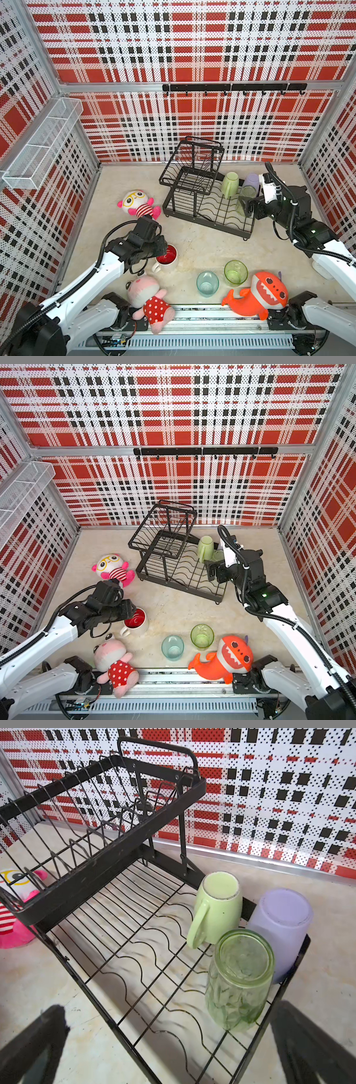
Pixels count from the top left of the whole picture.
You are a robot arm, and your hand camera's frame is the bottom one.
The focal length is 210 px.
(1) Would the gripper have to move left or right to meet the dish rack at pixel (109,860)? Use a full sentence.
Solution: To grasp the dish rack at pixel (109,860), the jaws have to slide left.
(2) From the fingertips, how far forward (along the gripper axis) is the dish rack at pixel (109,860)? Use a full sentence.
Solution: The gripper's remaining advance to be level with the dish rack at pixel (109,860) is 0.149 m.
